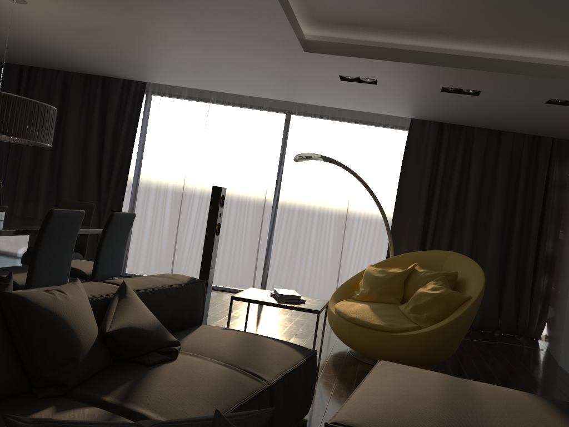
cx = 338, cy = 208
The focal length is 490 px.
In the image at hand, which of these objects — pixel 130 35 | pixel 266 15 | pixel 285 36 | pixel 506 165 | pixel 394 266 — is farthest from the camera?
pixel 506 165

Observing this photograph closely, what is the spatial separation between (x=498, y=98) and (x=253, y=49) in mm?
2292

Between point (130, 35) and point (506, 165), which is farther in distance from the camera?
point (506, 165)

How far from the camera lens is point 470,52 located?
160 inches

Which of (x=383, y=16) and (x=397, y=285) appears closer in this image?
(x=383, y=16)

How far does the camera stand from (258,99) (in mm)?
6480

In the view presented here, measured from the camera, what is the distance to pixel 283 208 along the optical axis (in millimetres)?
6463

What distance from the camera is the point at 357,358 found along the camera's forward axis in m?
4.18

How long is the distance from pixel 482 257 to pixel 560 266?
0.91 metres

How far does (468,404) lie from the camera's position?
2137 mm

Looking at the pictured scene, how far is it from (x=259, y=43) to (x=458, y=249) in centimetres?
355

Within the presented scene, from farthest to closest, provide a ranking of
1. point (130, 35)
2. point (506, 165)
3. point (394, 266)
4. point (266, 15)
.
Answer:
point (506, 165)
point (394, 266)
point (130, 35)
point (266, 15)

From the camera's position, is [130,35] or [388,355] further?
[130,35]

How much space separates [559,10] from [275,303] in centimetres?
263

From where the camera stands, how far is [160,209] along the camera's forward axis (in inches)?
255

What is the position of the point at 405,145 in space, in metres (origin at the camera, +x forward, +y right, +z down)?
(6.07, 0.84, -0.78)

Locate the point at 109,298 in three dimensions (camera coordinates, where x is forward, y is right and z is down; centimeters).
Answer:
(230, -108, 42)

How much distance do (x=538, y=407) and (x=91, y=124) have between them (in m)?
6.08

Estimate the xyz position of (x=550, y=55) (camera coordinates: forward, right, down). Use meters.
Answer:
(3.89, 1.70, -1.22)

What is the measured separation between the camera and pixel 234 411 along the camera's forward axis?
1.88 m

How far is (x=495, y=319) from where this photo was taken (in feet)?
20.1

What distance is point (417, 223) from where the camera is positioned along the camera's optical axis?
19.8 ft

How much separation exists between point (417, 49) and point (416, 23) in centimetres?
46
